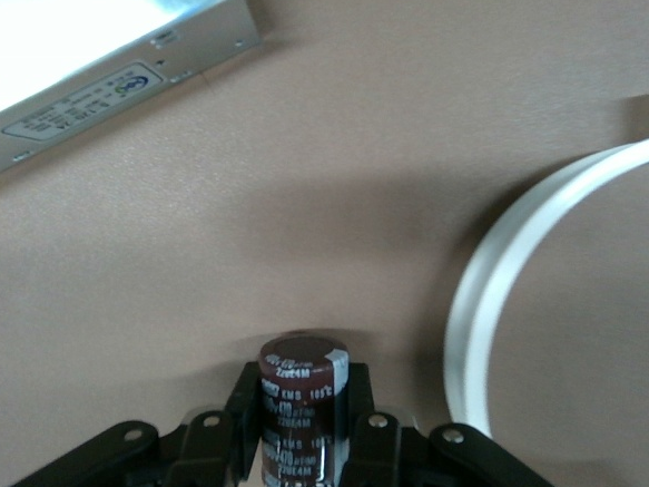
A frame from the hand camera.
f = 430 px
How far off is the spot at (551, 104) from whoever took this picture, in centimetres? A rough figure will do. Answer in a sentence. The spot at (551, 104) is at a depth of 16 centimetres.
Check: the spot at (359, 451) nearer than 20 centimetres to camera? yes
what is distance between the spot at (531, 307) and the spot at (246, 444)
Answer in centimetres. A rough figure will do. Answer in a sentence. The Euclidean distance from the spot at (531, 307) to the spot at (246, 444) measures 11 centimetres.
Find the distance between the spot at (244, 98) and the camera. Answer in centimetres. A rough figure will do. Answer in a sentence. The range from the camera to the spot at (244, 98) is 16 centimetres.
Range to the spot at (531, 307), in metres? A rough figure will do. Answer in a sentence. The spot at (531, 307) has a depth from the camera of 0.16 metres.
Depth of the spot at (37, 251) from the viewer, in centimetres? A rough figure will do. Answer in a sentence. The range from the camera to the spot at (37, 251) is 16 centimetres.
